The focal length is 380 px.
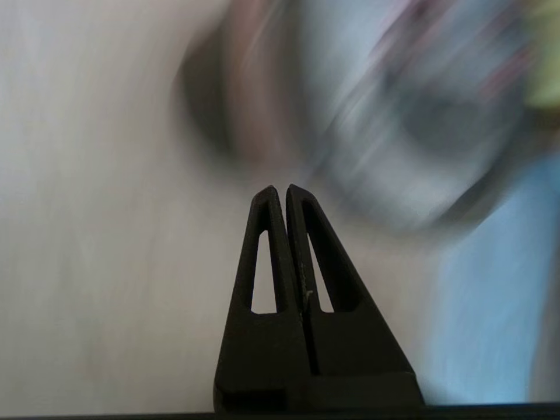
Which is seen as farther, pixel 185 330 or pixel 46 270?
pixel 185 330

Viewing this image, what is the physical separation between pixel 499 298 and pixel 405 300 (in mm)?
293

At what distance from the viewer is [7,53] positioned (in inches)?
14.32

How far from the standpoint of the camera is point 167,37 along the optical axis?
43.8 centimetres

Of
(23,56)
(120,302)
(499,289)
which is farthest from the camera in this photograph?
(499,289)

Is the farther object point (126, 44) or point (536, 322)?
point (536, 322)

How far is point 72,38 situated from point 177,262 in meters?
0.276

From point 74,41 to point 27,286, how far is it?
26.6 cm

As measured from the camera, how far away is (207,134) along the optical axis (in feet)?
1.549

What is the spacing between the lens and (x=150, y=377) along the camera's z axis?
0.462 metres

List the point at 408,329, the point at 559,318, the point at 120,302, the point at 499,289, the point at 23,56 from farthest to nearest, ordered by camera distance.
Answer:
the point at 559,318 > the point at 499,289 > the point at 408,329 > the point at 120,302 > the point at 23,56

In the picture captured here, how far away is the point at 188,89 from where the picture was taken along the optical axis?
1.494ft

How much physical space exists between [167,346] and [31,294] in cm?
17.0

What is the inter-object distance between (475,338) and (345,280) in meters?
0.850

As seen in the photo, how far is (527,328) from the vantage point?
0.918m

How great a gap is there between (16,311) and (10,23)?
0.298 metres

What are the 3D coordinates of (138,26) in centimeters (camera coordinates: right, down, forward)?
(-16.1, -20.8, 42.0)

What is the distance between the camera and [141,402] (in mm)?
459

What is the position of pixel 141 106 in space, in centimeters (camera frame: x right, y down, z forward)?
(-16.1, -12.0, 42.9)

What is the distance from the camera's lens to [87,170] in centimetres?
40.4

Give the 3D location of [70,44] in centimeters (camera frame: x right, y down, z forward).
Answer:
(-22.4, -17.8, 39.0)

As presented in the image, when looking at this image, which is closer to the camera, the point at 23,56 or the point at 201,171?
the point at 23,56

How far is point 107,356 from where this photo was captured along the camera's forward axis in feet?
1.419
